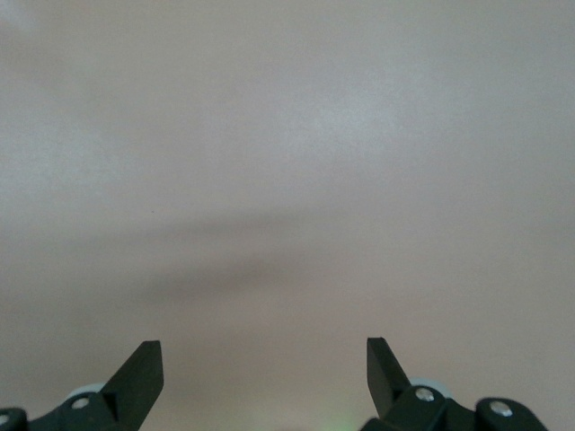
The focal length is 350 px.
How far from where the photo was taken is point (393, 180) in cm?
61.5

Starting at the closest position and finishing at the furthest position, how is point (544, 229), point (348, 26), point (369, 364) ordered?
point (369, 364) → point (348, 26) → point (544, 229)

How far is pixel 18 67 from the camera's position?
1.958 ft

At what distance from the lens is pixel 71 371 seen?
68.6 centimetres

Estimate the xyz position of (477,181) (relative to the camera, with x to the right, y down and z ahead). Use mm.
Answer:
(333, -62, 613)

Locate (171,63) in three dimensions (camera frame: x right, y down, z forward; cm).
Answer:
(-20.3, -26.4, 59.2)

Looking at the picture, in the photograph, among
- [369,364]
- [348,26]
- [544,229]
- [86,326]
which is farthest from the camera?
[86,326]

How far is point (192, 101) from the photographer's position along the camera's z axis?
0.602 metres

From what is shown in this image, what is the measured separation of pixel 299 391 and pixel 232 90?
584 mm

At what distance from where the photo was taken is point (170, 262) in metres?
0.648

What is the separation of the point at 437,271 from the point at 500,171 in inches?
8.21

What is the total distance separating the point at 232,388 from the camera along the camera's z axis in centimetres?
68.6

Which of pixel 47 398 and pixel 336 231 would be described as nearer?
pixel 336 231

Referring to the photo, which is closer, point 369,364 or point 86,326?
point 369,364

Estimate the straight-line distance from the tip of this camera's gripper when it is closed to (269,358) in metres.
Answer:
0.555

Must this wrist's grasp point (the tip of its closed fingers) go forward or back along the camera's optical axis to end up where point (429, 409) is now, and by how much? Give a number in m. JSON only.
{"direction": "back", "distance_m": 0.065}

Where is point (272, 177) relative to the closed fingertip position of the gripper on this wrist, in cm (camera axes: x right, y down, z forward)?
(-1.9, -13.0, 45.5)

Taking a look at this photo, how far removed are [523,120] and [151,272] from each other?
2.360 feet

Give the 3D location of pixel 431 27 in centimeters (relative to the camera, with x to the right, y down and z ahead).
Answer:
(23.7, -31.7, 57.5)

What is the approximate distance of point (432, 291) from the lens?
25.45 inches

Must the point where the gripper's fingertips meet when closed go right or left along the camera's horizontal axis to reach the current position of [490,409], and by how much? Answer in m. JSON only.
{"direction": "right", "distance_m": 0.067}

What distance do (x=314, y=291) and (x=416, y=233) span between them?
0.703 ft

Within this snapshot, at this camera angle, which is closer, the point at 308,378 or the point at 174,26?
the point at 174,26

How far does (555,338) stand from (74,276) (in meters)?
0.925

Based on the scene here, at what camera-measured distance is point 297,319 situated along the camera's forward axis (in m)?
0.660

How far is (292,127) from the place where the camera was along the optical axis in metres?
0.604

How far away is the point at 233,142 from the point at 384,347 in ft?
1.722
